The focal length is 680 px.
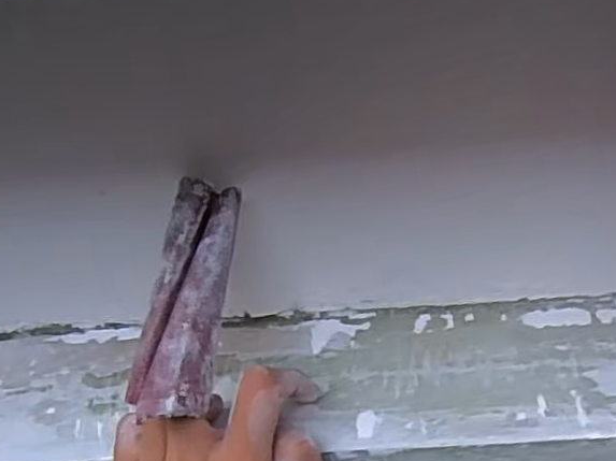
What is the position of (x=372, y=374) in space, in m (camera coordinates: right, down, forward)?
(0.030, 0.068, 0.321)

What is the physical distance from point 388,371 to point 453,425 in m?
0.041

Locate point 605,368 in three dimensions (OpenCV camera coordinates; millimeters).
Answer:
(134, 62, 310)

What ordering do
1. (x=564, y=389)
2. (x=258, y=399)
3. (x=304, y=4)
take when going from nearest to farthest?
(x=258, y=399) < (x=564, y=389) < (x=304, y=4)

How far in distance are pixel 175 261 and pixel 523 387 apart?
0.535 ft

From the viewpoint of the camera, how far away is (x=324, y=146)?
34.3 cm

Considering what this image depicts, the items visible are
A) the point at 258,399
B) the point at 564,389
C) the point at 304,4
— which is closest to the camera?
the point at 258,399

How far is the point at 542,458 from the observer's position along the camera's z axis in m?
0.290

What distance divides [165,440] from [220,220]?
0.305ft

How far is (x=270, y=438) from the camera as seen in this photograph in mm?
271

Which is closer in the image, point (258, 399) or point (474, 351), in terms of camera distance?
point (258, 399)

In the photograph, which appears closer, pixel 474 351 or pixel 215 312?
pixel 215 312

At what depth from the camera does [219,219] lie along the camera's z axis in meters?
0.295

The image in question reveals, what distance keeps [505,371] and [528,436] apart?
0.117ft

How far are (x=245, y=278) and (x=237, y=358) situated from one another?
0.041 m

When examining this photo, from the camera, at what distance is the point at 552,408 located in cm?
29.5

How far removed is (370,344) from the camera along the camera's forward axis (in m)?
0.339

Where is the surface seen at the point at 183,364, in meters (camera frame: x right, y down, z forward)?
(-0.048, 0.052, 0.262)

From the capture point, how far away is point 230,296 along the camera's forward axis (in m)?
0.360

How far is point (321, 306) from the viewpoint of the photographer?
1.171 ft

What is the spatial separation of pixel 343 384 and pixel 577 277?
134 mm

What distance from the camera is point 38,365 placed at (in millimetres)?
351
